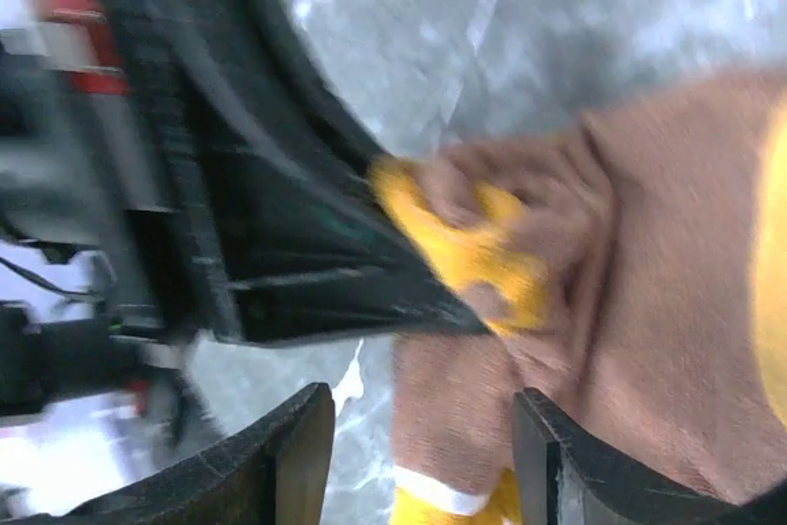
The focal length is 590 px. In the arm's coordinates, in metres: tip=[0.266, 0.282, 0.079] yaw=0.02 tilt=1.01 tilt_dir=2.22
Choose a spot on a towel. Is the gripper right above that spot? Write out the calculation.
Towel: at (701, 252)
Where the gripper would land: (495, 381)
Gap right in the picture ≈ 0.049 m
Gap up in the picture ≈ 0.037 m
Picture right, in the arm's axes = (cos(yaw), sin(yaw)) = (cos(0.02), sin(0.02)) = (1.000, 0.020)
Picture up, in the arm's axes = (-sin(yaw), cos(yaw)) = (-0.020, 1.000)
Move = gap right · picture right + gap up · picture up = 0.049 · (1.000, 0.020) + 0.037 · (-0.020, 1.000) = (0.048, 0.038) m
New position = tip + move = (0.266, 0.282) + (0.048, 0.038) = (0.314, 0.320) m
Length of the move = √(0.048² + 0.038²) = 0.061 m
Lined up (within 0.02 m)? 0.061 ≥ 0.02, so no
